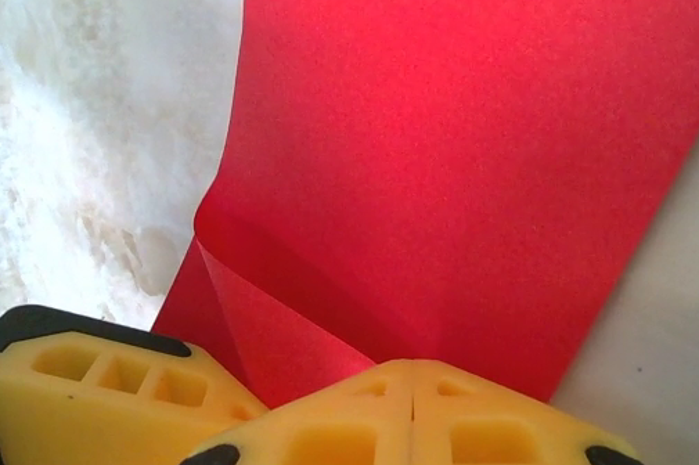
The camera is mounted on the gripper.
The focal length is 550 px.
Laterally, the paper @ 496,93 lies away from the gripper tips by 0.5 in right.
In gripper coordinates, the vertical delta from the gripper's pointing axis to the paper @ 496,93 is 1.9 in up.
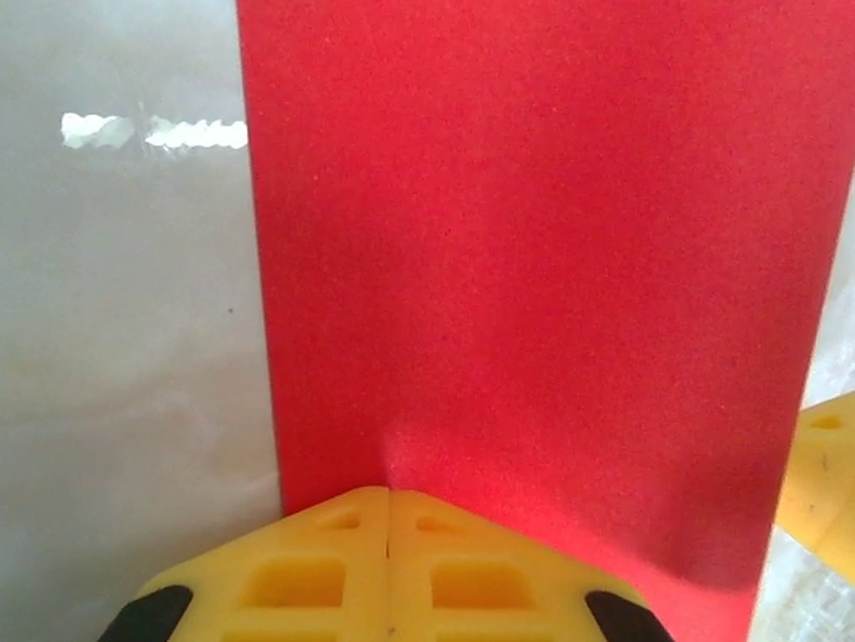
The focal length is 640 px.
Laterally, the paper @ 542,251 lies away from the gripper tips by 0.9 in right.
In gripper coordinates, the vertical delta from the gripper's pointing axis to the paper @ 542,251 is 1.4 in up.
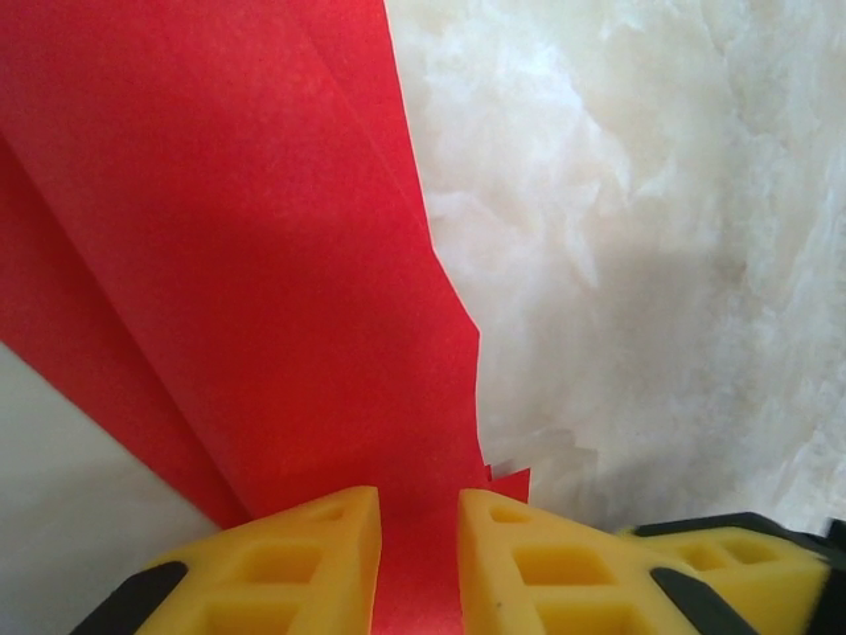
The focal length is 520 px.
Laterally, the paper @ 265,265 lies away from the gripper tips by 0.9 in left.
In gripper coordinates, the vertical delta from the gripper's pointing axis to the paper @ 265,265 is 1.8 in up.
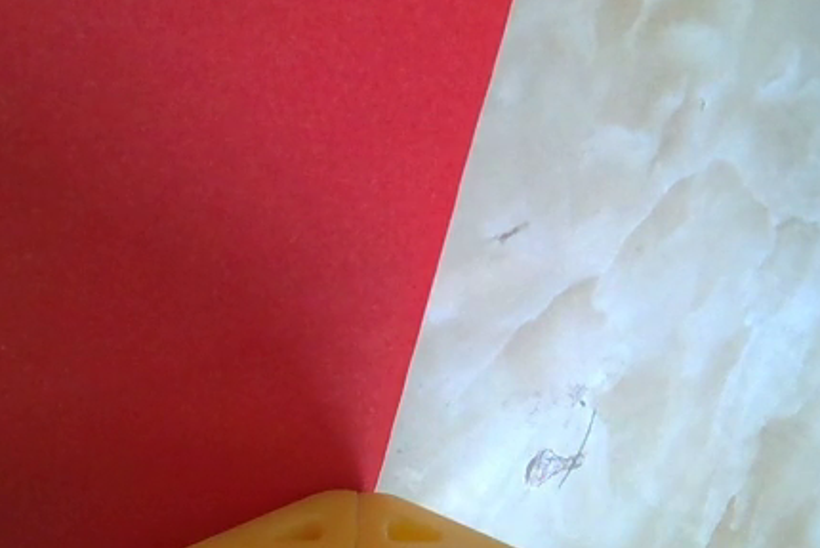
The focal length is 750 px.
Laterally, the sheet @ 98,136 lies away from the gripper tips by 0.8 in left.
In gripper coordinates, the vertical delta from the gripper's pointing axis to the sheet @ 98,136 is 2.1 in up.
